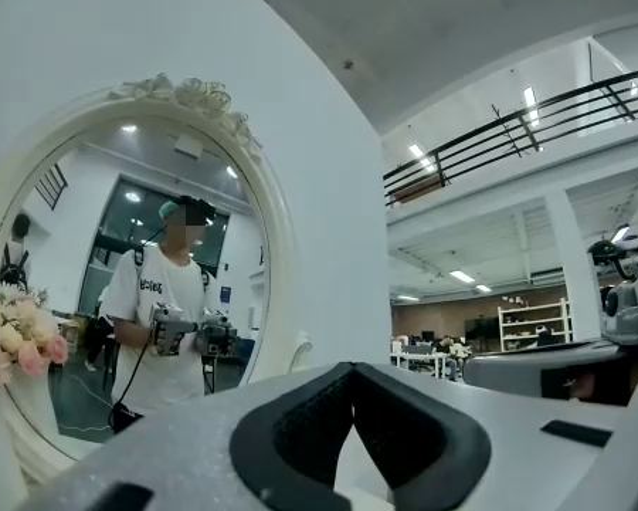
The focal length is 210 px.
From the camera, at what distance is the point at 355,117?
2.592ft

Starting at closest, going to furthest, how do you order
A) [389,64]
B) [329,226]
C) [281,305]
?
[281,305] → [329,226] → [389,64]

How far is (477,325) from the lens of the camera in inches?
175.84

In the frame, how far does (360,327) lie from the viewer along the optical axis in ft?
1.76

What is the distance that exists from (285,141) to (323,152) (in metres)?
0.14

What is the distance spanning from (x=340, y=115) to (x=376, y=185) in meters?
0.29

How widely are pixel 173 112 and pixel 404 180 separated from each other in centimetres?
348.8

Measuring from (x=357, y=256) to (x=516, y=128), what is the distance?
10.687 ft

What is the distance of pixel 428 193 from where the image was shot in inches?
97.42

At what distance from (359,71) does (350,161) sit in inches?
159.57

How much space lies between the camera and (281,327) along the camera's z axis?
0.37 m

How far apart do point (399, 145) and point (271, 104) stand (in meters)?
4.89

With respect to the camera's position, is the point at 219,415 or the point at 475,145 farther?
the point at 475,145

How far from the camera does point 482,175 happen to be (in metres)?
1.94

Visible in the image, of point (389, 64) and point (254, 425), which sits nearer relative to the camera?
point (254, 425)

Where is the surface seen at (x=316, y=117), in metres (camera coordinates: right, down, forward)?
(-0.016, -0.417, 0.584)

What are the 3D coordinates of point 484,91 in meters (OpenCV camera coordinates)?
(2.998, -3.167, 2.717)

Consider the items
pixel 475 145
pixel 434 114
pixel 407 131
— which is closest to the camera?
pixel 475 145

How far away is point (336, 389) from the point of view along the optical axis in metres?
0.09

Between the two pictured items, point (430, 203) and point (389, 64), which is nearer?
point (430, 203)

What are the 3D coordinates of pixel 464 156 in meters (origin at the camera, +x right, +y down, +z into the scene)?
(2.072, -1.466, 2.514)

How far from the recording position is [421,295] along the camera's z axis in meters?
4.91

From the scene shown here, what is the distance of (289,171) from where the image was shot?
463 mm
